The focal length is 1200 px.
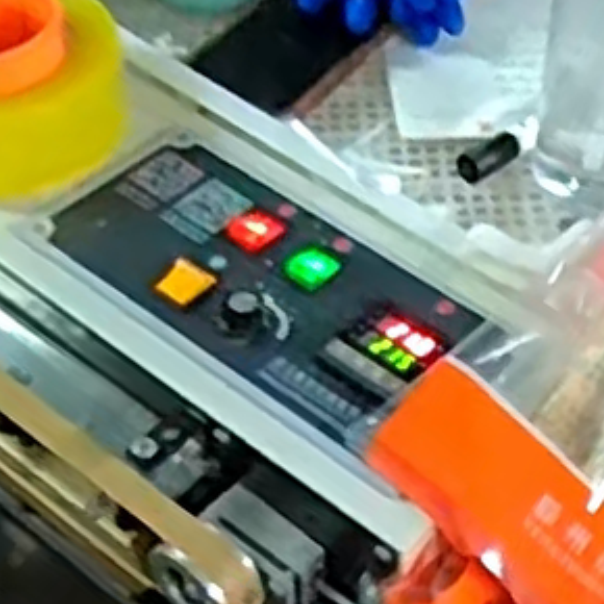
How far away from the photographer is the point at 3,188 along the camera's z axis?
61.8 centimetres

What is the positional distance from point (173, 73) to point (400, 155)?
0.130 meters

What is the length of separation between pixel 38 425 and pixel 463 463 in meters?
0.191

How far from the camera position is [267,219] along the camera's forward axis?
1.940 feet

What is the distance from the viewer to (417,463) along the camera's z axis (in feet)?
1.605

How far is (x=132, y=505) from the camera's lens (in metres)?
0.524

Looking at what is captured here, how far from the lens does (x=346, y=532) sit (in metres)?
0.507

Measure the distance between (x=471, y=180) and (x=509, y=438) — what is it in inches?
8.39

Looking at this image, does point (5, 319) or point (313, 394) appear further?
point (5, 319)

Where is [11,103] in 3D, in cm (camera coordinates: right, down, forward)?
(-13.9, -9.6, 60.7)

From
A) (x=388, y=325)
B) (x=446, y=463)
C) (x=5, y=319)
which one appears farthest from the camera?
(x=5, y=319)

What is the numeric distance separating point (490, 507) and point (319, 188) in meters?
0.200

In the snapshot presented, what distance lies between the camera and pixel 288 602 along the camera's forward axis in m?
0.504

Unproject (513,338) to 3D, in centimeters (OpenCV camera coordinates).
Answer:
(9.2, 1.6, 51.8)

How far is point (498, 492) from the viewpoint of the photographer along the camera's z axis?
18.76 inches

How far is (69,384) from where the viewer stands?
0.547 meters

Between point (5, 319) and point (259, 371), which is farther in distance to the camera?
point (5, 319)

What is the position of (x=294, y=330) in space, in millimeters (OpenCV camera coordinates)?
(-3, 12, 539)

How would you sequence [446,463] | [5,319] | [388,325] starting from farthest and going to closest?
[5,319]
[388,325]
[446,463]

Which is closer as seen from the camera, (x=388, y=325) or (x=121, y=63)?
(x=388, y=325)

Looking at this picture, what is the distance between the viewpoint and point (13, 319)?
1.969 feet

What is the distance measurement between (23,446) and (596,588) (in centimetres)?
26.3

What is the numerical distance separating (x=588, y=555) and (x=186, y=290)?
0.214 m
